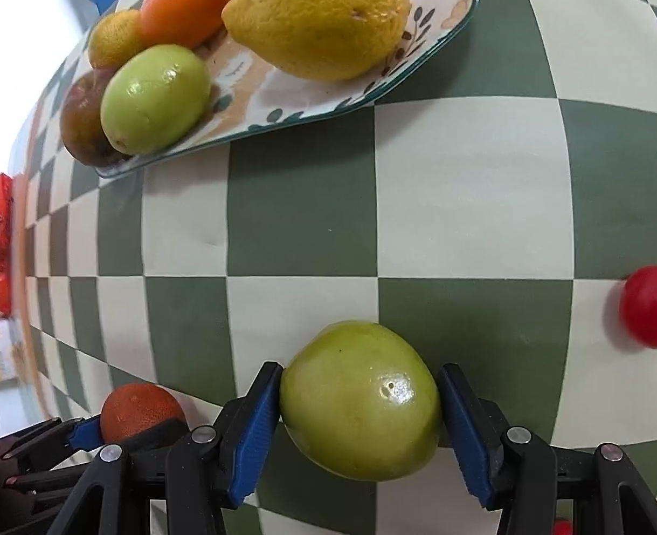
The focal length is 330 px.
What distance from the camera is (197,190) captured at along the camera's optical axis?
0.573 ft

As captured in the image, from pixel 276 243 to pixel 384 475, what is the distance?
0.108 meters

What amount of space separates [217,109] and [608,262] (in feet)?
0.642

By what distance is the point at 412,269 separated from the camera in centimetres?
12.8

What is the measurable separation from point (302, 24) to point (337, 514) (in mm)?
221

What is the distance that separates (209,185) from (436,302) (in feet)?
0.430

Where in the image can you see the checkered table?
[470,187]

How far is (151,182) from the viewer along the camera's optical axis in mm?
194

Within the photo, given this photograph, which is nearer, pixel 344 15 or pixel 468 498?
pixel 344 15

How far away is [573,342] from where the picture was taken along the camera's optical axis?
0.332ft

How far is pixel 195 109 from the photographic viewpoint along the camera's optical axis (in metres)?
0.142

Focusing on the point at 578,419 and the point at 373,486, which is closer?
the point at 578,419

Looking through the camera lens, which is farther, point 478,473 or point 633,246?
point 633,246

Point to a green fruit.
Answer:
(360, 400)

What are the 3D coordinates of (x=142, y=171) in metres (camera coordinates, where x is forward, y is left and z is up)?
(0.199, 0.131, 0.067)

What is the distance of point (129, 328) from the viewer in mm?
212

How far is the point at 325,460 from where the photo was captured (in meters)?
0.088

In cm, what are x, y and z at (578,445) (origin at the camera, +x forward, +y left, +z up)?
(9.8, -10.7, -7.7)

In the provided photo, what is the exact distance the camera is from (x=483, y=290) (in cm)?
11.7
